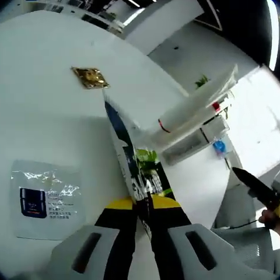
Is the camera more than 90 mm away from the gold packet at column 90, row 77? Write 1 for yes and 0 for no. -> 1
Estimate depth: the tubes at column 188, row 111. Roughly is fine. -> 165 mm
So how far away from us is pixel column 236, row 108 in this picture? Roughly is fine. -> 1711 mm
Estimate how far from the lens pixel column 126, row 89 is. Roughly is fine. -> 256 mm
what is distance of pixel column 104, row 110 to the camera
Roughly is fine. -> 169 mm
